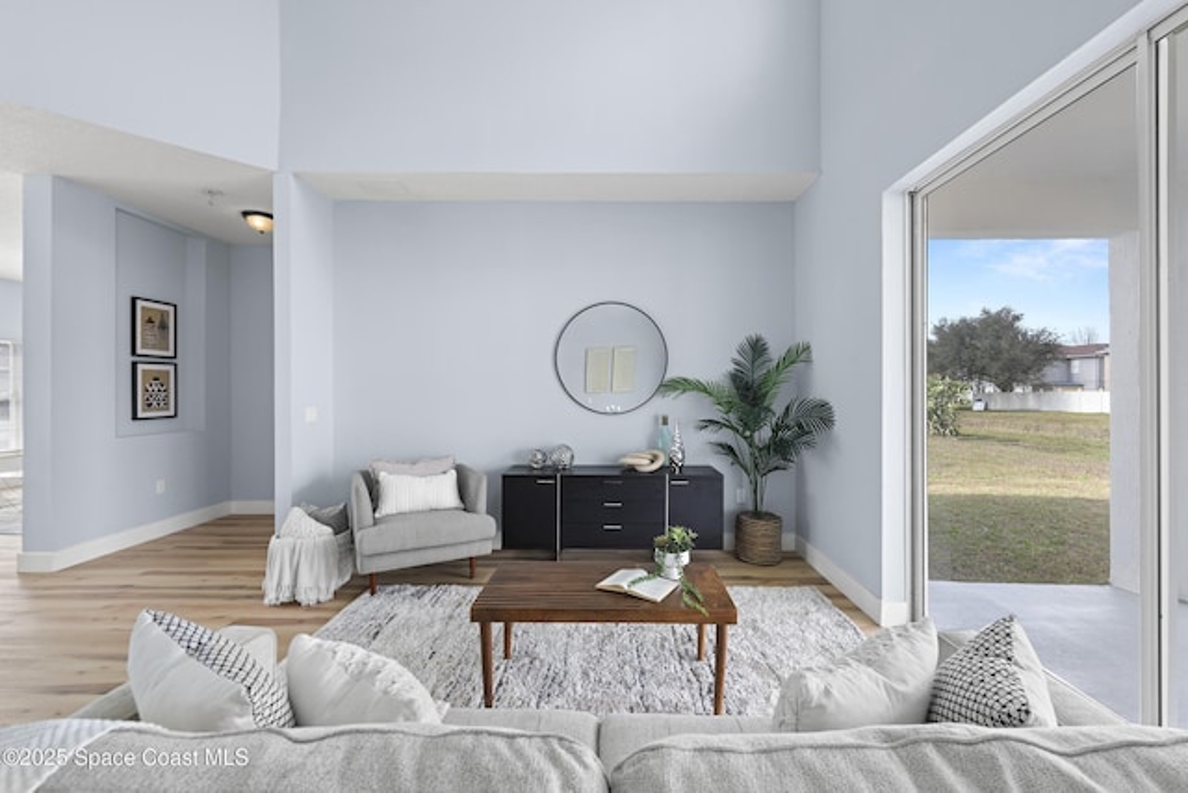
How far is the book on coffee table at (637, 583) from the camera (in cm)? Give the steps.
Endpoints: (595, 587), (679, 582)
Physical size: about 34.9 cm
Apparent size = sqrt((679 - 595)^2 + (587 - 582)^2) = 84 px
Focal length: about 570 px
Depth = focal length * physical size / apparent size = 570 * 34.9 / 84 = 236.8 cm
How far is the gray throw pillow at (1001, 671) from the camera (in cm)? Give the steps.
Endpoints: (928, 710), (1055, 711)
Physical size: about 22.4 cm
Apparent size = sqrt((1055 - 928)^2 + (711 - 710)^2) = 127 px
Depth = focal length * physical size / apparent size = 570 * 22.4 / 127 = 100.5 cm
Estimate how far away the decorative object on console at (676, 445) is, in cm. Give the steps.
Endpoints: (677, 422), (677, 474)
Physical size: about 38.4 cm
Apparent size = 474 - 422 = 52 px
Depth = focal length * physical size / apparent size = 570 * 38.4 / 52 = 420.9 cm
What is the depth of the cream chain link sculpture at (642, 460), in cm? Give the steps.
Endpoints: (619, 463), (665, 456)
Physical size: about 33.5 cm
Apparent size = sqrt((665 - 619)^2 + (463 - 456)^2) = 47 px
Depth = focal length * physical size / apparent size = 570 * 33.5 / 47 = 406.3 cm
